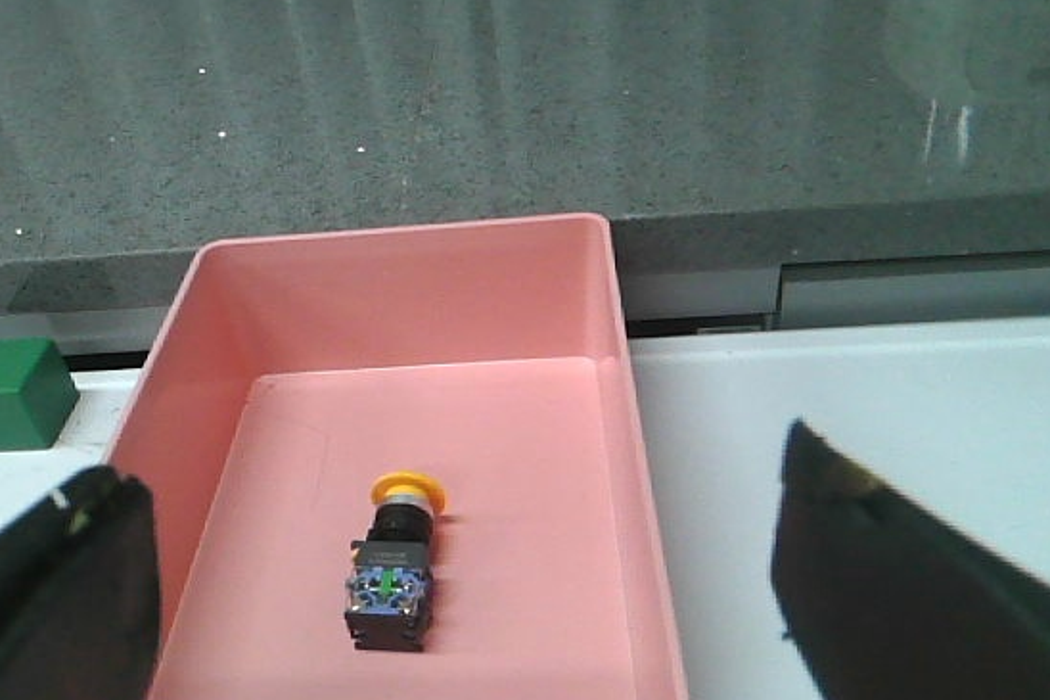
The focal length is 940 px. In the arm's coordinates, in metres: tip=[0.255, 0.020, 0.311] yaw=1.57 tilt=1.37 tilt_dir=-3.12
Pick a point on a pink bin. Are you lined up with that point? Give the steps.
Pink bin: pixel (637, 465)
Going straight down, the gripper lands: below the picture
Error right in the picture ≈ 0.048 m
Error up in the picture ≈ 0.197 m
Picture right, in the arm's axes = (cos(yaw), sin(yaw)) = (cos(1.57), sin(1.57)) = (0.001, 1.000)
Picture up, in the arm's axes = (-sin(yaw), cos(yaw)) = (-1.000, 0.001)
Move = error right × picture right + error up × picture up = 0.048 × (0.001, 1.000) + 0.197 × (-1.000, 0.001) = (-0.197, 0.048) m
New position = tip + move = (0.255, 0.020) + (-0.197, 0.048) = (0.058, 0.068) m
Distance to move = √((-0.197)² + 0.048²) = 0.203 m
Lined up (within 0.02 m)? 0.203 ≥ 0.02, so no
